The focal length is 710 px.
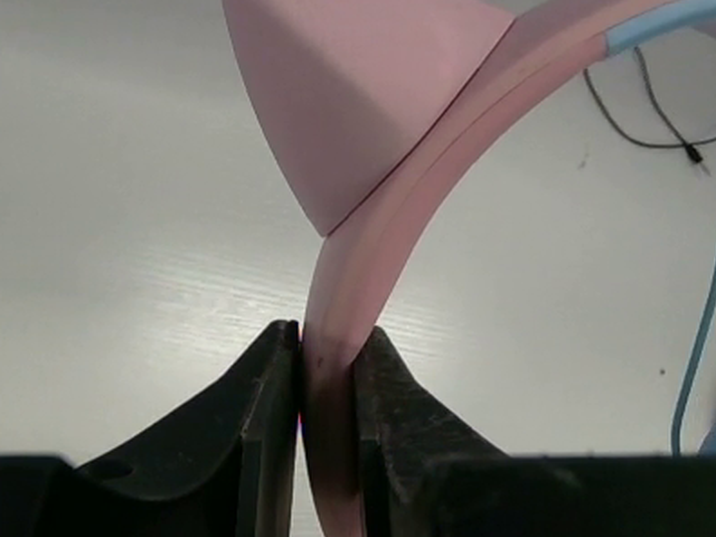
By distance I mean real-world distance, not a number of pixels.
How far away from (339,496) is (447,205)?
15.57 inches

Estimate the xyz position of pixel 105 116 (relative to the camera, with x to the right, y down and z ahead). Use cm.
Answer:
(-15.1, -9.1, 41.9)

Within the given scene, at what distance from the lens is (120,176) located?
414mm

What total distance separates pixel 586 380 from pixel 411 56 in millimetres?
455

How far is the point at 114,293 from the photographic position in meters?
0.396

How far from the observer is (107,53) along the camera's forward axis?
0.429m

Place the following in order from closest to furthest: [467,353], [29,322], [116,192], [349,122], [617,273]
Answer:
[349,122], [29,322], [116,192], [467,353], [617,273]

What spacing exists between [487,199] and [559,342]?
11.8cm

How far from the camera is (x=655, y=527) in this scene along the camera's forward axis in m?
0.032

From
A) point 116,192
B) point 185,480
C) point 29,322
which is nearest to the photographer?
point 185,480

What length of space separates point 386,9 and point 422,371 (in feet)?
1.211

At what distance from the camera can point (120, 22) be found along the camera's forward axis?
438 millimetres

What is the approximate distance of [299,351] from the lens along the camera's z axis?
132 millimetres

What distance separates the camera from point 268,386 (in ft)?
0.352

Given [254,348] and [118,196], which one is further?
[118,196]

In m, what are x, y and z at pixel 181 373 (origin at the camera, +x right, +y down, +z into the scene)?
(-0.100, 0.059, 0.400)

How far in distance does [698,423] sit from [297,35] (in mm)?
550

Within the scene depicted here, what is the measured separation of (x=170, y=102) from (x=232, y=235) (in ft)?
0.304

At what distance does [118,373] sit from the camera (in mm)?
386

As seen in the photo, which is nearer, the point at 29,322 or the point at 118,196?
the point at 29,322

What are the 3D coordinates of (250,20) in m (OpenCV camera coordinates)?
(-0.018, -0.042, 0.120)

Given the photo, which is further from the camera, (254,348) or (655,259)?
(655,259)

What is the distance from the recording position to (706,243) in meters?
0.621
